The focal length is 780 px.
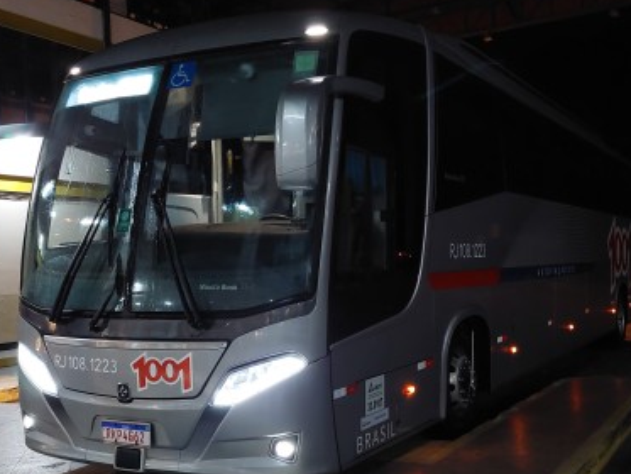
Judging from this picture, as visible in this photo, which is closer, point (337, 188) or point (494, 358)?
point (337, 188)

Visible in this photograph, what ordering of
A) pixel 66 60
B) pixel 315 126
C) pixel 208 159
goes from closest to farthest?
1. pixel 315 126
2. pixel 208 159
3. pixel 66 60

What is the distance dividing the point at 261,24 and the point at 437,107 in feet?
5.78

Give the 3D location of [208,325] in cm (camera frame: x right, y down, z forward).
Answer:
(-67, 56, 494)

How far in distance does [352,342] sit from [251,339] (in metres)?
0.74

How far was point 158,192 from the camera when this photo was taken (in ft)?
17.3

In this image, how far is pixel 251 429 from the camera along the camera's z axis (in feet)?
16.0

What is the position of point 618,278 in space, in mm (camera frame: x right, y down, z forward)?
(5274, 721, 13268)

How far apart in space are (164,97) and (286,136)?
4.45 feet

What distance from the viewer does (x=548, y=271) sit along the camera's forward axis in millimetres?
9372

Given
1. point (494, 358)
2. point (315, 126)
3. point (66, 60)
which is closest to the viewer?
point (315, 126)

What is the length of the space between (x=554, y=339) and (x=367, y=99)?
557 cm

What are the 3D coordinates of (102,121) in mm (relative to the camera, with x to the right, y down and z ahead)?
(-1561, -849, 5798)

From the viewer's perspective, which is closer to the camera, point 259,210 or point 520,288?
point 259,210

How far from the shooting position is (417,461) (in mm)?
6235

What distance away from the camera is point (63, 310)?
17.8 feet

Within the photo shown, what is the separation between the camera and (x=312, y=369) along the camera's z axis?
4.90 meters

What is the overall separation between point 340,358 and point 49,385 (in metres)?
2.07

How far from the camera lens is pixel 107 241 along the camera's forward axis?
17.5 ft

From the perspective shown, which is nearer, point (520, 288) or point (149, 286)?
point (149, 286)

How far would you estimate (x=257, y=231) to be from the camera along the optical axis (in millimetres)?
5105

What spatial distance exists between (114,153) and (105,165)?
0.34 ft

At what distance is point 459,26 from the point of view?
1832 centimetres
